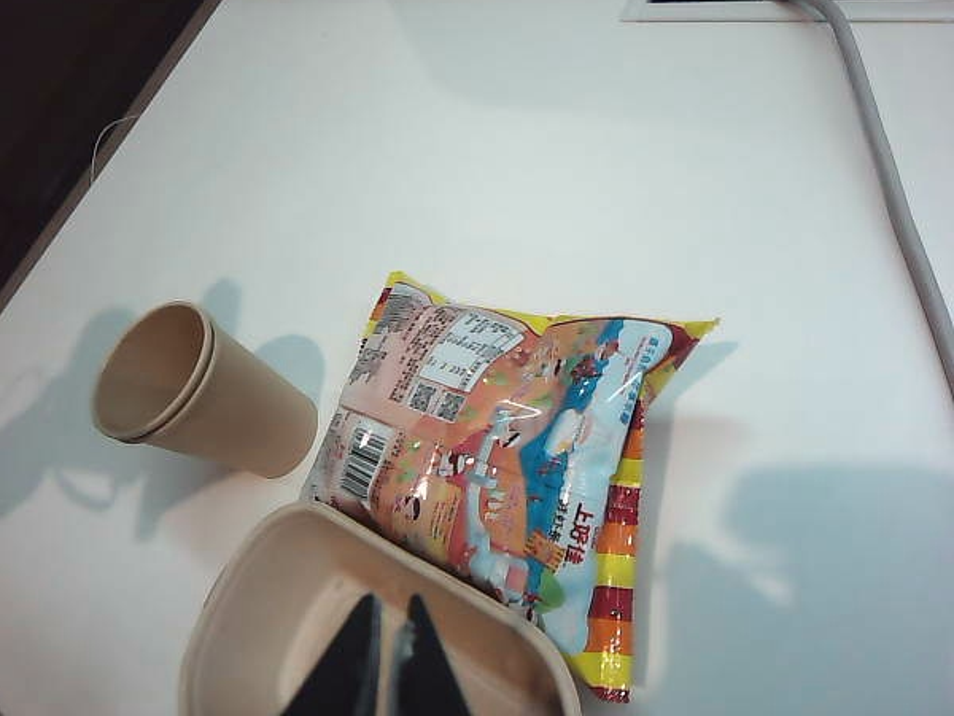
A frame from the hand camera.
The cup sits 33.5cm from the gripper's fingertips.
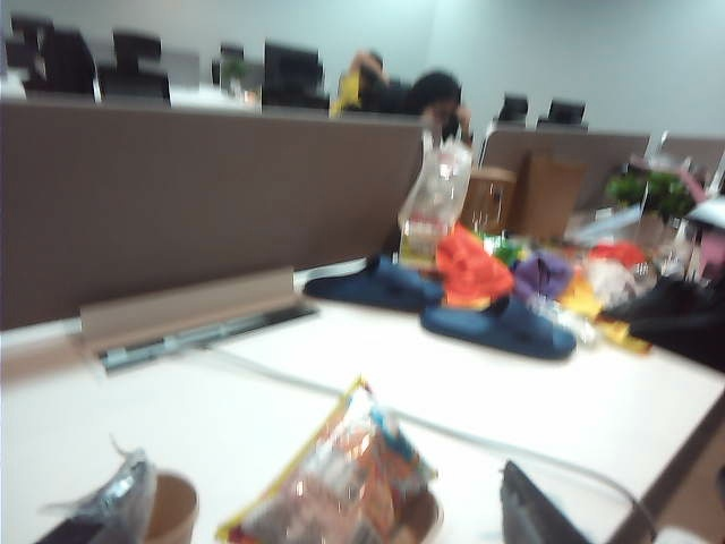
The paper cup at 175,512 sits 40.2cm from the gripper's fingertips.
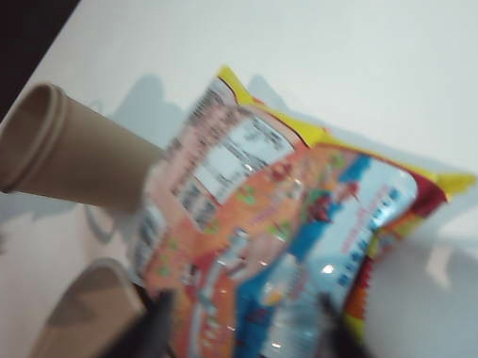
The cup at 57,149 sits 20.4cm from the gripper's fingertips.
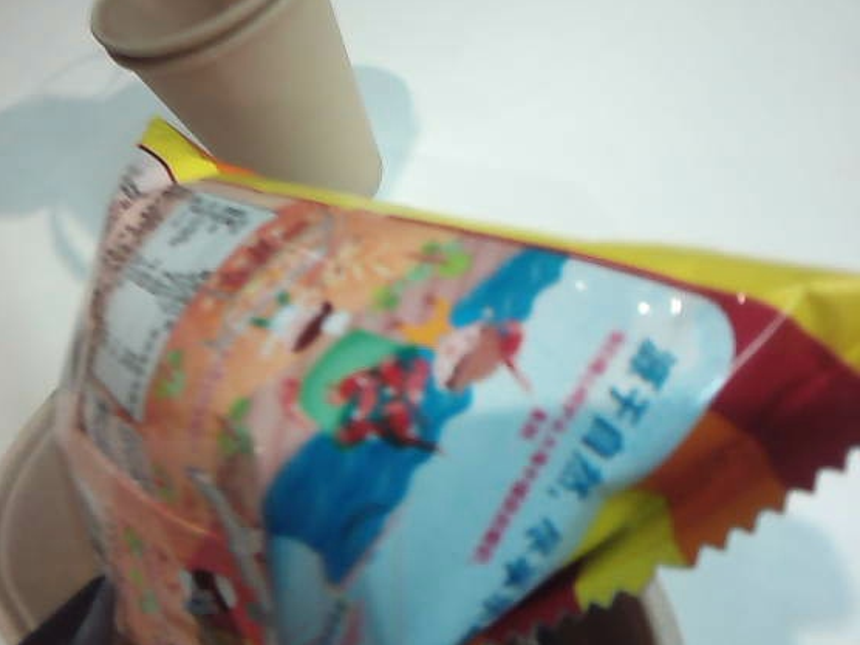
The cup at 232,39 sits 16.5cm from the gripper's fingertips.
